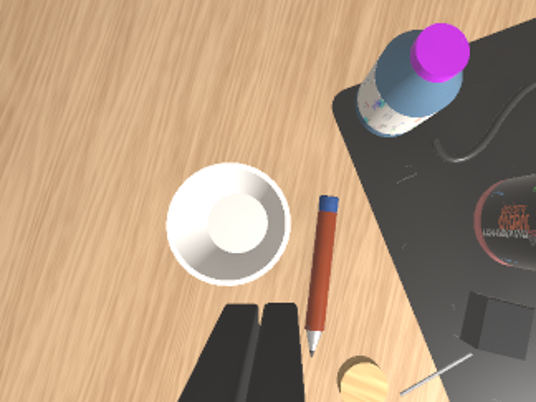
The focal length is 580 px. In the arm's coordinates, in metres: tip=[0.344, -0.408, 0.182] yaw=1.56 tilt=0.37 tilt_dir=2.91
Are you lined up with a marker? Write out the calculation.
Marker: at (321, 270)
Going straight down, the gripper lands at: (267, 249)
Offset right in the image ≈ 0.039 m
Offset up in the image ≈ -0.018 m
Image right, in the arm's axes = (cos(yaw), sin(yaw)) = (cos(1.56), sin(1.56)) = (0.011, 1.000)
Image up, in the arm's axes = (-sin(yaw), cos(yaw)) = (-1.000, 0.011)
Move = offset right × image right + offset up × image up = 0.039 × (0.011, 1.000) + (-0.018) × (-1.000, 0.011) = (0.018, 0.039) m
Goal = tip + move = (0.344, -0.408) + (0.018, 0.039) = (0.362, -0.369) m
Distance to move = √(0.018² + 0.039²) = 0.043 m
Lined up (within 0.02 m)? 0.043 ≥ 0.02, so no
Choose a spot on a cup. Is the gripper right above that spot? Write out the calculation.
Cup: at (229, 224)
Going straight down, the gripper lands at: (267, 249)
Offset right in the image ≈ -0.028 m
Offset up in the image ≈ 0.016 m
Image right, in the arm's axes = (cos(yaw), sin(yaw)) = (cos(1.56), sin(1.56)) = (0.011, 1.000)
Image up, in the arm's axes = (-sin(yaw), cos(yaw)) = (-1.000, 0.011)
Move = offset right × image right + offset up × image up = -0.028 × (0.011, 1.000) + 0.016 × (-1.000, 0.011) = (-0.016, -0.028) m
Goal = tip + move = (0.344, -0.408) + (-0.016, -0.028) = (0.328, -0.436) m
Distance to move = √((-0.016)² + (-0.028)²) = 0.032 m
Lined up (within 0.02 m)? 0.032 ≥ 0.02, so no
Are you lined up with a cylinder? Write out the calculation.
Cylinder: at (363, 384)
Going straight down, the gripper lands at: (267, 249)
Offset right in the image ≈ 0.068 m
Offset up in the image ≈ -0.097 m
Image right, in the arm's axes = (cos(yaw), sin(yaw)) = (cos(1.56), sin(1.56)) = (0.011, 1.000)
Image up, in the arm's axes = (-sin(yaw), cos(yaw)) = (-1.000, 0.011)
Move = offset right × image right + offset up × image up = 0.068 × (0.011, 1.000) + (-0.097) × (-1.000, 0.011) = (0.098, 0.067) m
Goal = tip + move = (0.344, -0.408) + (0.098, 0.067) = (0.442, -0.341) m
Distance to move = √(0.098² + 0.067²) = 0.119 m
Lined up (within 0.02 m)? 0.119 ≥ 0.02, so no
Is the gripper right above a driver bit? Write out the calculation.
Driver bit: at (435, 374)
Going straight down, the gripper lands at: (267, 249)
Offset right in the image ≈ 0.126 m
Offset up in the image ≈ -0.098 m
Image right, in the arm's axes = (cos(yaw), sin(yaw)) = (cos(1.56), sin(1.56)) = (0.011, 1.000)
Image up, in the arm's axes = (-sin(yaw), cos(yaw)) = (-1.000, 0.011)
Move = offset right × image right + offset up × image up = 0.126 × (0.011, 1.000) + (-0.098) × (-1.000, 0.011) = (0.099, 0.125) m
Goal = tip + move = (0.344, -0.408) + (0.099, 0.125) = (0.443, -0.283) m
Distance to move = √(0.099² + 0.125²) = 0.159 m
Lined up (within 0.02 m)? 0.159 ≥ 0.02, so no
